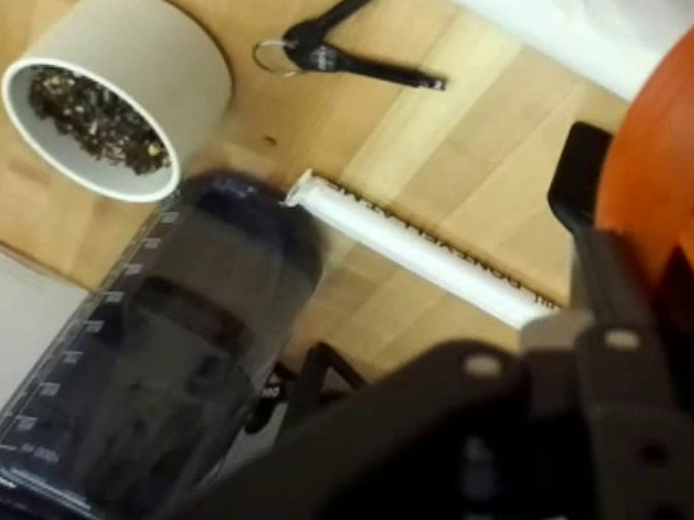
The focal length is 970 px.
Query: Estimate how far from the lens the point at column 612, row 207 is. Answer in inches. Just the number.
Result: 6.6
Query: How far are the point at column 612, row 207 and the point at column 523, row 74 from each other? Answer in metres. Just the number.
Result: 0.216
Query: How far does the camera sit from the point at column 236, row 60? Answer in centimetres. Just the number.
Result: 43.7
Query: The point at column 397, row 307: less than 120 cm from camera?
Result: yes
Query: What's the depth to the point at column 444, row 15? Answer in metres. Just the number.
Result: 0.366
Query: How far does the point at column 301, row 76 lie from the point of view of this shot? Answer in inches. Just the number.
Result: 16.8
